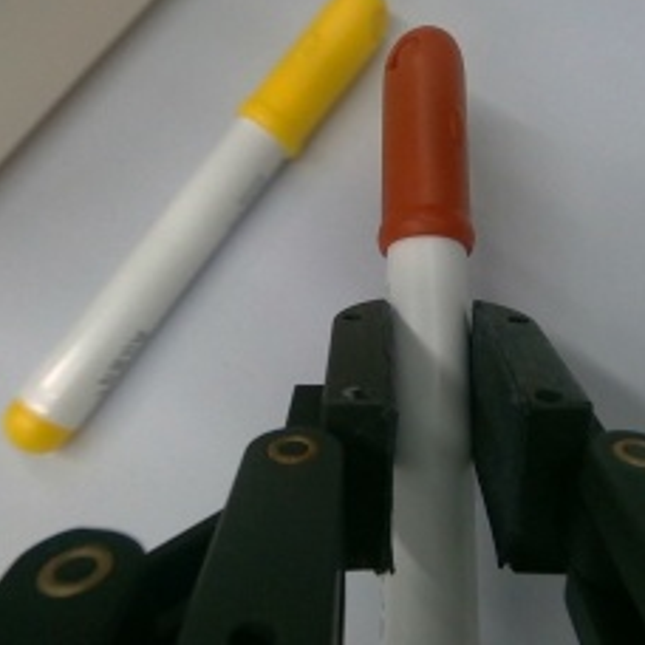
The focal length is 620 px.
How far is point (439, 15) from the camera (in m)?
0.161
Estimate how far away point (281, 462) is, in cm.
6.7
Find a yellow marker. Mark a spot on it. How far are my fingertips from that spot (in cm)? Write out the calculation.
Where the fingertips would meet: at (416, 341), depth ~ 11.2 cm
Yellow marker: at (193, 227), depth ~ 14.1 cm
Ahead = object depth - fingertip depth = 14.1 - 11.2 = 2.9 cm
Right of the fingertips ~ -4.9 cm
Down from the fingertips ~ -2.4 cm
Total distance = sqrt(ahead**2 + right**2 + down**2) = sqrt(2.9**2 + (-4.9)**2 + (-2.4)**2) = 6.2 cm
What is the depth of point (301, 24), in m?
0.168
